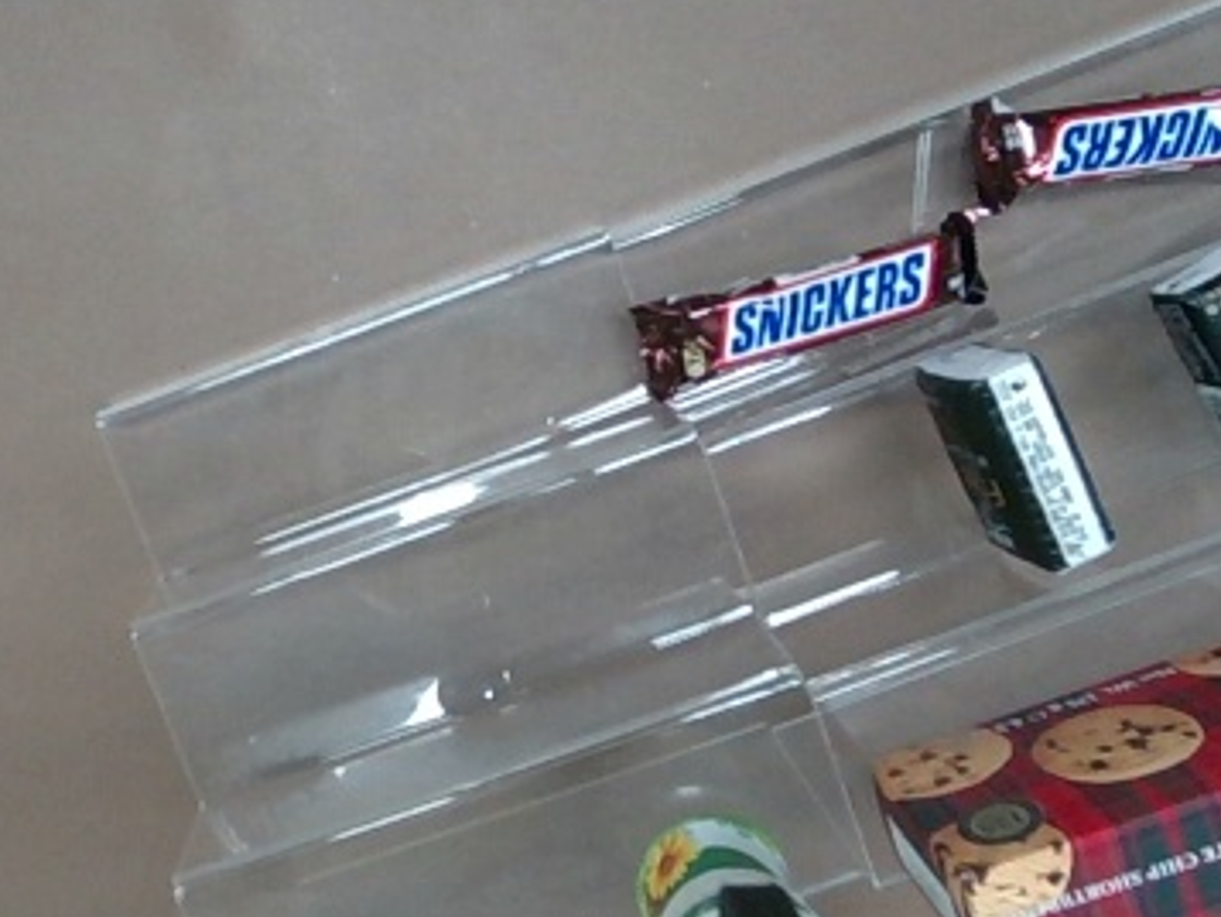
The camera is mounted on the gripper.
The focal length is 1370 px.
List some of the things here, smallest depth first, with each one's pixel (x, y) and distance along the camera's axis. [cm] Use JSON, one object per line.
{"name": "small black box", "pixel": [996, 415], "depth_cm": 46.7}
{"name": "snickers candy bar", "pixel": [682, 340], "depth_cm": 51.3}
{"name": "clear plastic container", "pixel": [494, 638], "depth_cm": 55.5}
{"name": "clear plastic container", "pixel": [299, 456], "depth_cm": 57.8}

